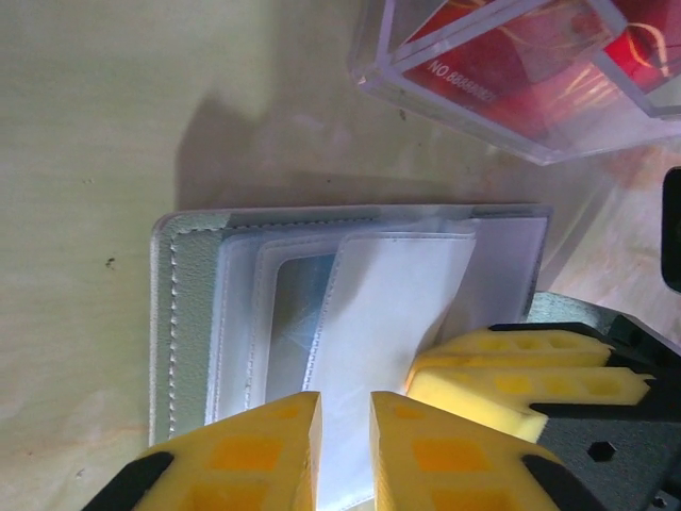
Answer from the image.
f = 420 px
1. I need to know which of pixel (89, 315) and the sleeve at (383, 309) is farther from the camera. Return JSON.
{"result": "sleeve at (383, 309)"}
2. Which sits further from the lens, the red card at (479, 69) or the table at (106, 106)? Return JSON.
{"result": "red card"}
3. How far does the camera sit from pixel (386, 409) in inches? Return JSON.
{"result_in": 3.1}
